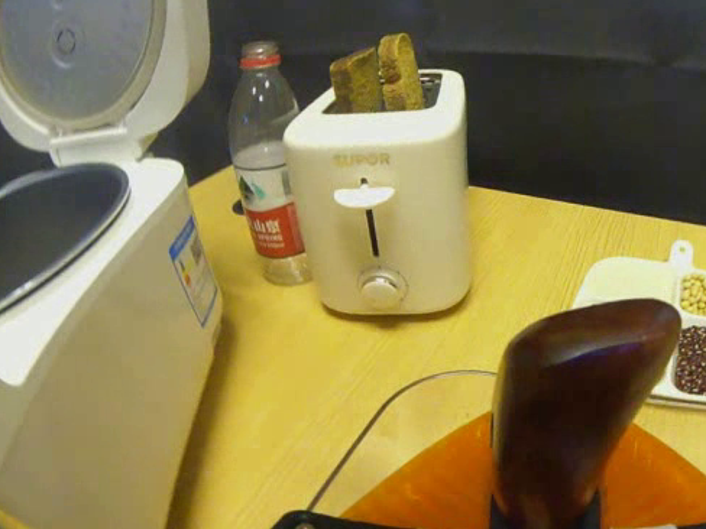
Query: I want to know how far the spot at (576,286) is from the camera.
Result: about 340 mm
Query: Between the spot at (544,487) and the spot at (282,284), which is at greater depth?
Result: the spot at (282,284)
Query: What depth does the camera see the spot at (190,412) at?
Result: about 260 mm
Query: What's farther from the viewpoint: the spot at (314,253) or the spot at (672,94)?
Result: the spot at (672,94)
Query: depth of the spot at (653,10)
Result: about 358 mm
